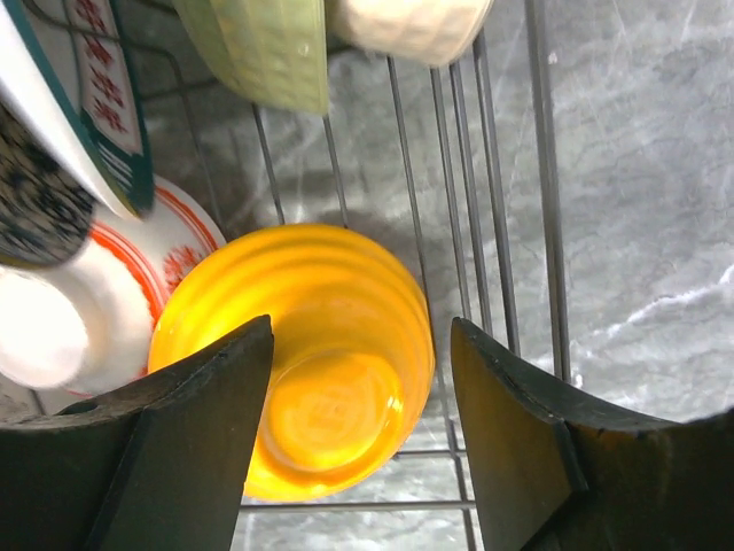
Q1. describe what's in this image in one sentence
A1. A wrist or hand-held gripper camera looks down at an upside-down yellow-orange bowl between two dark fingers, in a wire rack with other dishes on a grey marbled surface.

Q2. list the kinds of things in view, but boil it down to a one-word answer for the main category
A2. Dishware

Q3. How far does the orange bowl at pixel [333, 380] lie from the point of view of this shot?
A3. 15.3 cm

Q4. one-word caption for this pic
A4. Dishes

